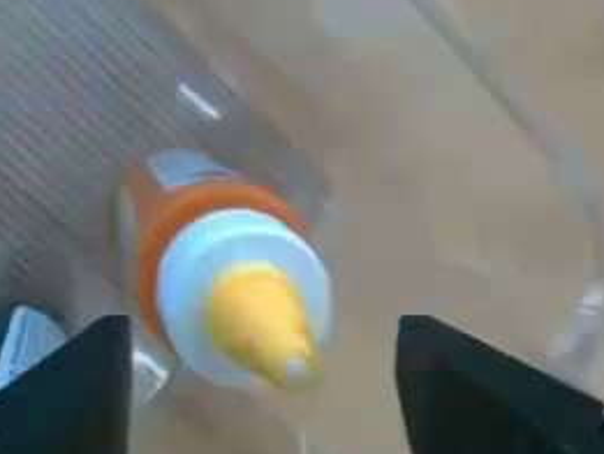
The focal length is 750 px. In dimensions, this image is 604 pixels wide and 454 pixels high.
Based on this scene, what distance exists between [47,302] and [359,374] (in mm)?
99

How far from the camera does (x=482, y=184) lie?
0.242 metres

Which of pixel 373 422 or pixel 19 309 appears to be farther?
pixel 373 422

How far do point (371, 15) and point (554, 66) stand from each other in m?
0.062

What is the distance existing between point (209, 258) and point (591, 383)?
177mm

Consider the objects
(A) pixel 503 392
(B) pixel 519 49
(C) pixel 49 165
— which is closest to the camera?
(A) pixel 503 392

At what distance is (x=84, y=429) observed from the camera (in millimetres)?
76

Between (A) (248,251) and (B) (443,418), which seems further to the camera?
(A) (248,251)

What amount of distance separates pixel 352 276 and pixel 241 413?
5.4 centimetres

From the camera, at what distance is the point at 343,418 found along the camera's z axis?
0.241m

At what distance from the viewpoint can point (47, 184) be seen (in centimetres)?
20.1

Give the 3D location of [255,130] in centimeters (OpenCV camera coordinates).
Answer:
(-1.4, -2.8, 21.7)

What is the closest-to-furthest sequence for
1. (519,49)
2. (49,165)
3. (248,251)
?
(248,251) → (49,165) → (519,49)

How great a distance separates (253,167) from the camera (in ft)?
0.718

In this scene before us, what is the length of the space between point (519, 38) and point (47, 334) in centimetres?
16.4

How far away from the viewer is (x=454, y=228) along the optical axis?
24.2cm

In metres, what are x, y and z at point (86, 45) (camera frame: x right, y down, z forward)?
(-0.059, -0.049, 0.199)

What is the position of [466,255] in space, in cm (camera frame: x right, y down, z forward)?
(5.1, 0.9, 24.5)

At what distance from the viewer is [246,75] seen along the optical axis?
0.214m

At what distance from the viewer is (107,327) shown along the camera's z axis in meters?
0.098

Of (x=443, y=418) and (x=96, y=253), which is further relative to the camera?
(x=96, y=253)

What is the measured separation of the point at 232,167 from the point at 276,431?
0.084 metres

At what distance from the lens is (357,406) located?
0.795ft
